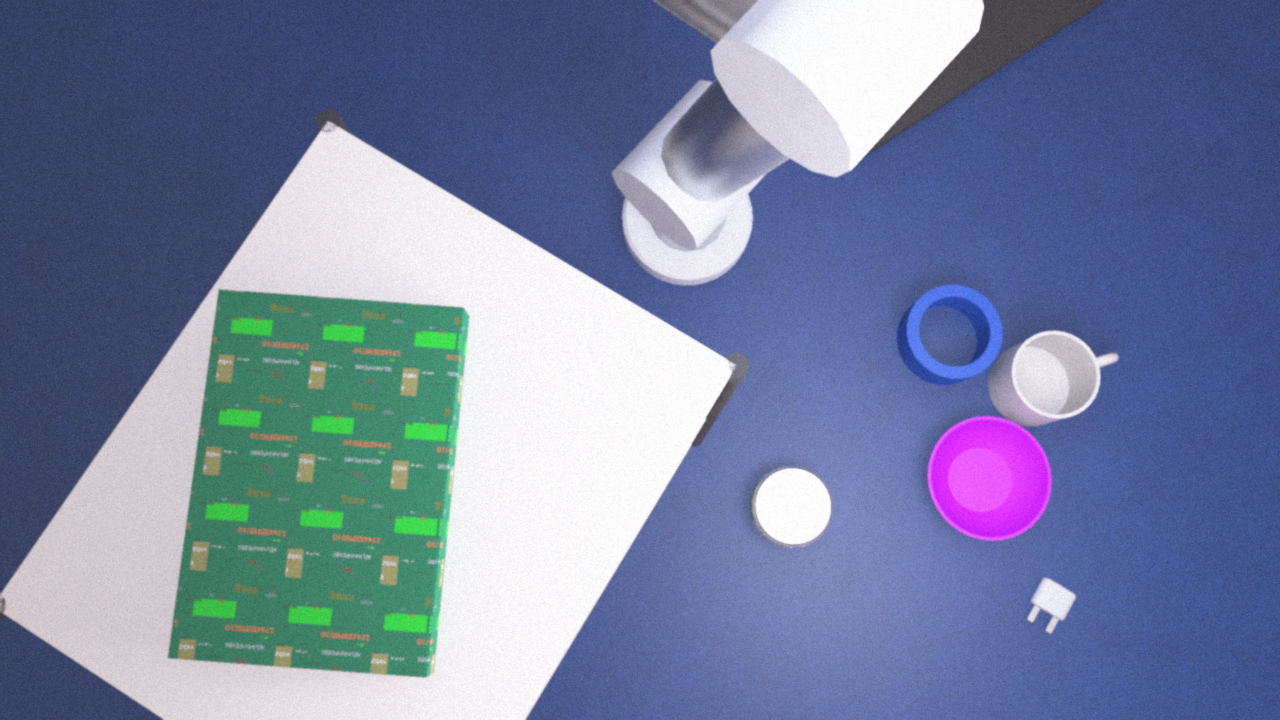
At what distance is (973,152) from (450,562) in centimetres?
84.1

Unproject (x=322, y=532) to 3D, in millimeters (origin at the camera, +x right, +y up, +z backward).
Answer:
(-193, -105, -685)

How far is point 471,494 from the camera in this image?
716 mm

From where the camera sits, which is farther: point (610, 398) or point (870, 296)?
point (870, 296)

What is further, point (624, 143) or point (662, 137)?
point (624, 143)

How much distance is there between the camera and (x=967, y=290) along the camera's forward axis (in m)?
1.206

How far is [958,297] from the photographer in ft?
3.960

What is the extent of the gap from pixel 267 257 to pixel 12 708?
73.7 centimetres

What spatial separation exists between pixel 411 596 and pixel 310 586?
0.061 metres

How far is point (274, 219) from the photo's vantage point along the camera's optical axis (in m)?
0.745

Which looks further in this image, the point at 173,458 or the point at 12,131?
the point at 12,131

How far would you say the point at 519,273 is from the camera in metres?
0.740

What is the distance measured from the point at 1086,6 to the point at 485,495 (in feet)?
3.210

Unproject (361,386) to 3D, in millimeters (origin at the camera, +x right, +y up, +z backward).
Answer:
(-173, -16, -699)

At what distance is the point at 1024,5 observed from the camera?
1298 millimetres

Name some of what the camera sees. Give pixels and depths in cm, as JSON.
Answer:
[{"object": "can", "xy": [791, 506], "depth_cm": 118.0}]

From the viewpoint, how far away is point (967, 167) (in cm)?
127.9

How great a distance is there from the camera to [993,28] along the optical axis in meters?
1.294
